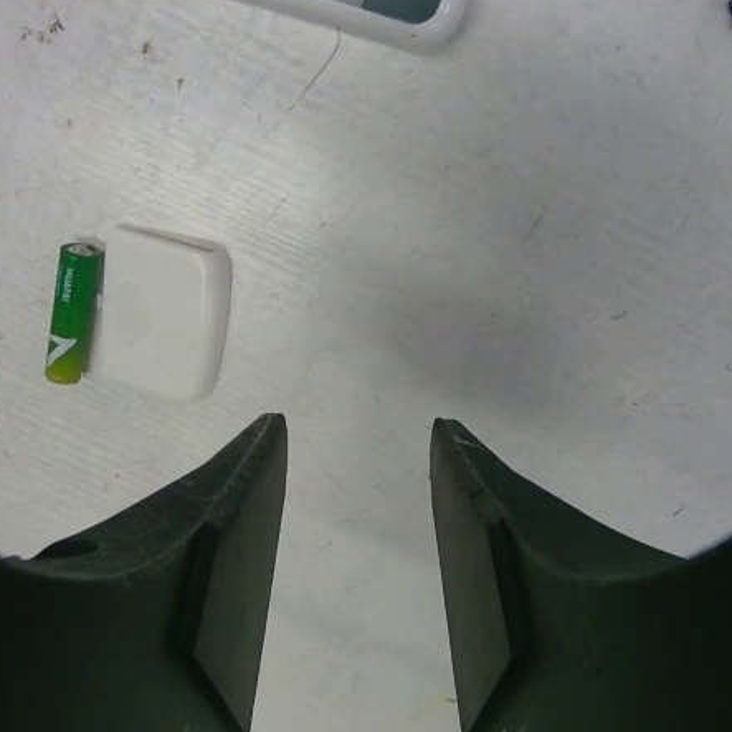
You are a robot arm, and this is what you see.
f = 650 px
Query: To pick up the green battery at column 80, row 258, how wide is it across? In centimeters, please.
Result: roughly 1.1 cm
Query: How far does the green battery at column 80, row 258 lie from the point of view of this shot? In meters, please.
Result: That's 0.180 m.
